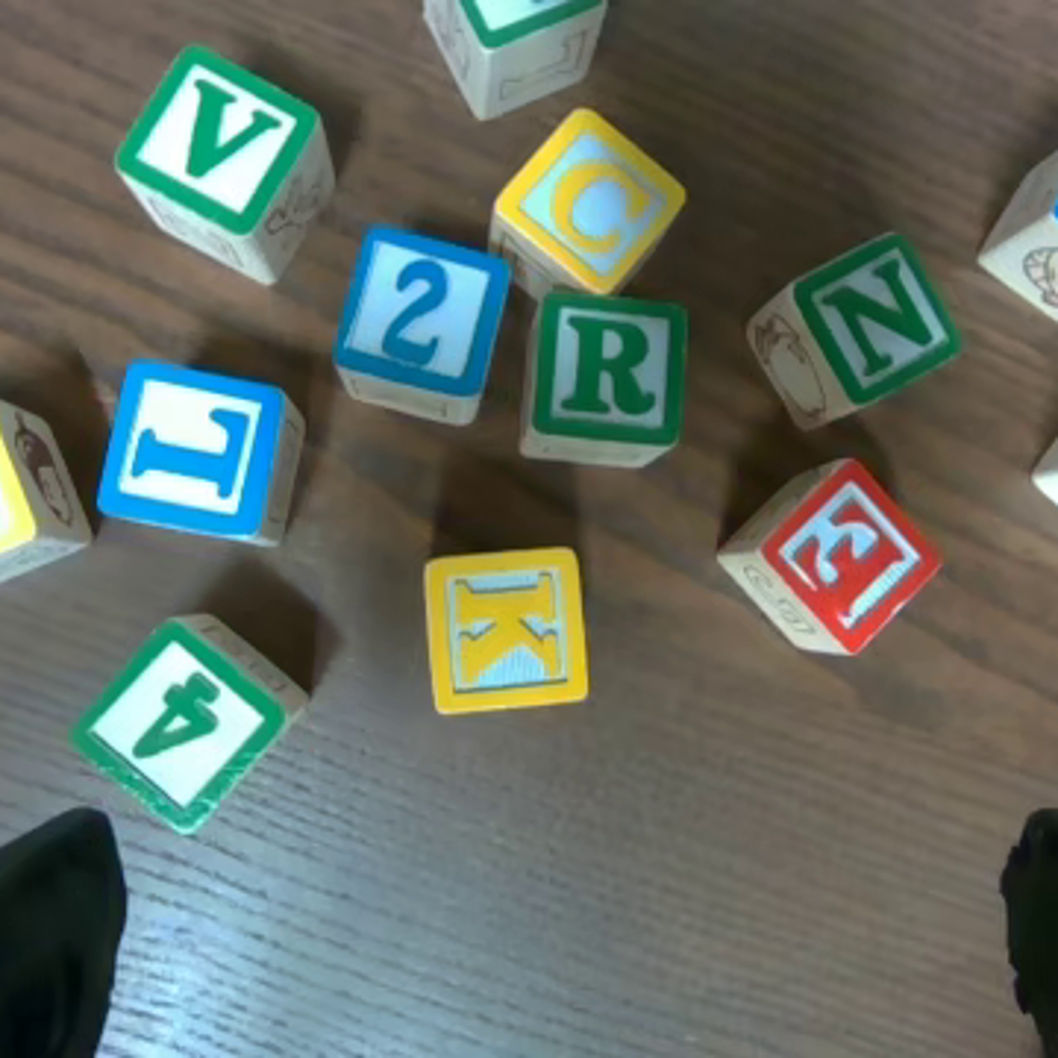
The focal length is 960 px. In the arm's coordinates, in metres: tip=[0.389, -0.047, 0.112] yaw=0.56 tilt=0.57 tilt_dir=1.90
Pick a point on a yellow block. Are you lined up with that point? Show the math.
Yellow block: at (506, 633)
Going straight down, the gripper lands at: (473, 731)
Offset right in the picture ≈ 0.004 m
Offset up in the picture ≈ 0.021 m
Picture right, in the arm's axes = (cos(yaw), sin(yaw)) = (cos(0.56), sin(0.56)) = (0.847, 0.531)
Picture up, in the arm's axes = (-sin(yaw), cos(yaw)) = (-0.531, 0.847)
Move = offset right * picture right + offset up * picture up = 0.004 * (0.847, 0.531) + 0.021 * (-0.531, 0.847) = (-0.008, 0.020) m
Goal = tip + move = (0.389, -0.047) + (-0.008, 0.020) = (0.381, -0.027) m
Distance to move = sqrt((-0.008)^2 + 0.020^2) = 0.022 m
Lined up (within 0.02 m)? 0.022 >= 0.02, so no
